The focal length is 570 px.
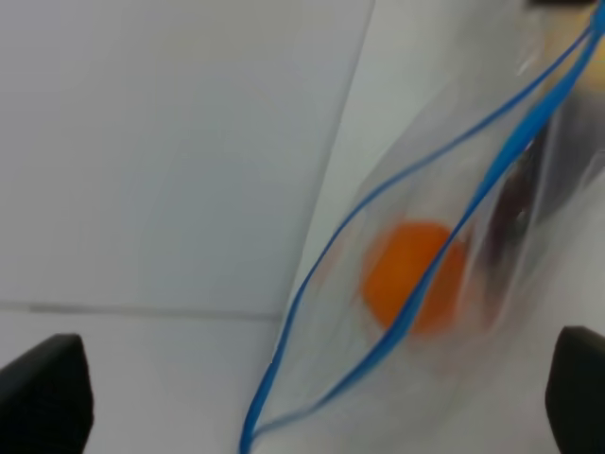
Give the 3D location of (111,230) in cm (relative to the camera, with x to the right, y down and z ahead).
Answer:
(-15.9, 0.0, 46.6)

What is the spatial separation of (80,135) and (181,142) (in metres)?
0.078

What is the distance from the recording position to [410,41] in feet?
1.493

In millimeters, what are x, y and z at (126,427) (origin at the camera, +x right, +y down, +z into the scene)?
(-152, 164, 484)

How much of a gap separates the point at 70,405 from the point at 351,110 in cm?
38.7

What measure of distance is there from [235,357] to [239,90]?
8.80 inches

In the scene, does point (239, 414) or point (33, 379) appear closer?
point (33, 379)

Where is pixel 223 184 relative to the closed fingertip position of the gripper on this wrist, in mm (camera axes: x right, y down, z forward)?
(-72, -67, 345)

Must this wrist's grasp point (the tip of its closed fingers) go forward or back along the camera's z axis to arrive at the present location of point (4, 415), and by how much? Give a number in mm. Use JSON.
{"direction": "back", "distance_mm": 33}

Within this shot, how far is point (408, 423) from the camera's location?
42.0 centimetres

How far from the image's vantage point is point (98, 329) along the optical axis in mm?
472

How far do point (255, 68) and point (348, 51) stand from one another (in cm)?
7.4

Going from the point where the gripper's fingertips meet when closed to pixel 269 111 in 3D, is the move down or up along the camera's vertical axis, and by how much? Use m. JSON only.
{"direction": "up", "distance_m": 0.125}

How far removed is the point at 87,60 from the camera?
447mm

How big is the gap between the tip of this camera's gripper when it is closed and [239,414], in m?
0.396

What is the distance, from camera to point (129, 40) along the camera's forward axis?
1.456 feet

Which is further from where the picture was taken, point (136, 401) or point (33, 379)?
point (136, 401)

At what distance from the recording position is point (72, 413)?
0.370ft

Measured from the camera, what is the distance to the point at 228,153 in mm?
464

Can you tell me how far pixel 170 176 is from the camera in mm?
465

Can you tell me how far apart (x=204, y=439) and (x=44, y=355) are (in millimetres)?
411

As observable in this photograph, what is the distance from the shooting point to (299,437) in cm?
47.7

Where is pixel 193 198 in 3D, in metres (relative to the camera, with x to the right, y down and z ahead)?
(-0.093, -0.026, 0.468)

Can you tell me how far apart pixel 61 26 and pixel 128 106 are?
77 mm
